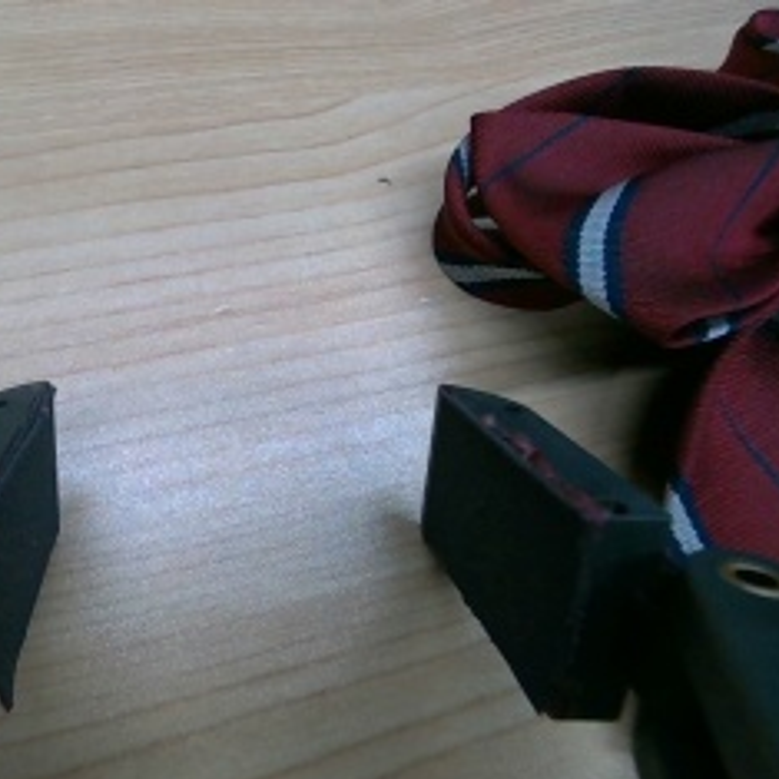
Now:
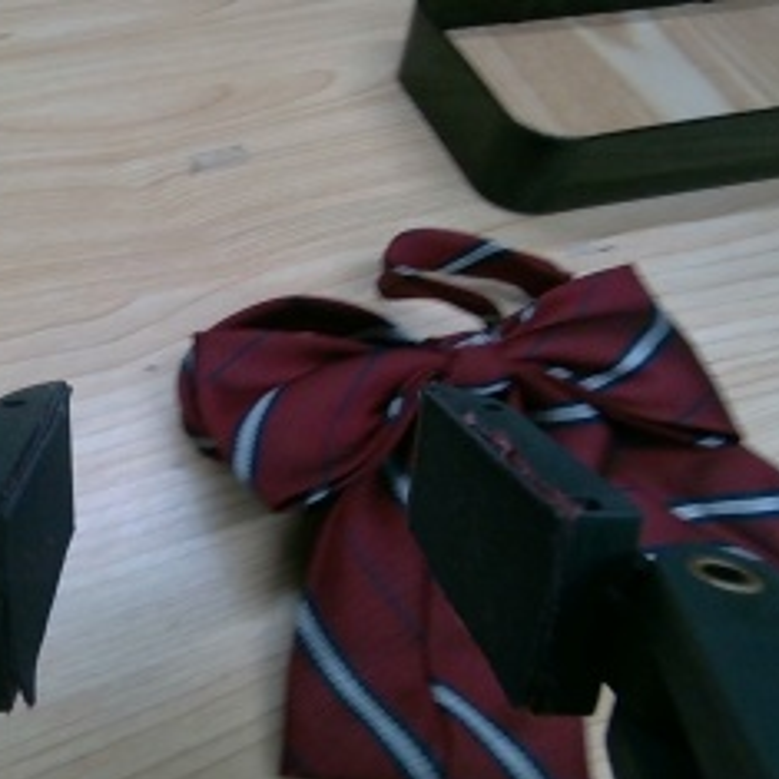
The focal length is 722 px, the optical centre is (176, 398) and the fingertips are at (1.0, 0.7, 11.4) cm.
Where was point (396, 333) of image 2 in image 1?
out of view
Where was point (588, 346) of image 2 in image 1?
out of view
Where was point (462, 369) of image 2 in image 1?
out of view
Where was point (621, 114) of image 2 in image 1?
out of view
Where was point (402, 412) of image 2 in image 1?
out of view
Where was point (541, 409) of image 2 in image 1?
out of view
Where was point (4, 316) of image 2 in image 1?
[181, 106]
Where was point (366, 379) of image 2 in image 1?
[768, 178]
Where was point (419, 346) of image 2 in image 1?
out of view
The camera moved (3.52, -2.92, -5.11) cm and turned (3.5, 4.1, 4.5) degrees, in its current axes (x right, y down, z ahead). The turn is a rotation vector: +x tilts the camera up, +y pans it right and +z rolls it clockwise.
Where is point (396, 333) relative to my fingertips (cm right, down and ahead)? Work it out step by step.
In image 1: out of view, so can't triangulate
Estimated depth ~ 17.6 cm
Right of the camera = (x - centre x) * depth / focal length = (396 - 176) * 17.6 / 722 = 5.4 cm
Down from the camera = (y - centre y) * depth / focal length = (333 - 398) * 17.6 / 722 = -1.6 cm
Offset = (right, down, depth) - fingertips = (5.4, -1.6, 17.6) - (1.0, 0.7, 11.4) = (4.4, -2.3, 6.2) cm
Would the fingertips close on that exact spot? no
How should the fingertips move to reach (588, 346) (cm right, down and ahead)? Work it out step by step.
In image 1: out of view, so can't triangulate
Estimated depth ~ 17.5 cm
Right of the camera = (x - centre x) * depth / focal length = (588 - 176) * 17.5 / 722 = 10.0 cm
Down from the camera = (y - centre y) * depth / focal length = (346 - 398) * 17.5 / 722 = -1.3 cm
Offset = (right, down, depth) - fingertips = (10.0, -1.3, 17.5) - (1.0, 0.7, 11.4) = (9.0, -2.0, 6.1) cm
Would the fingertips close on that exact spot? no
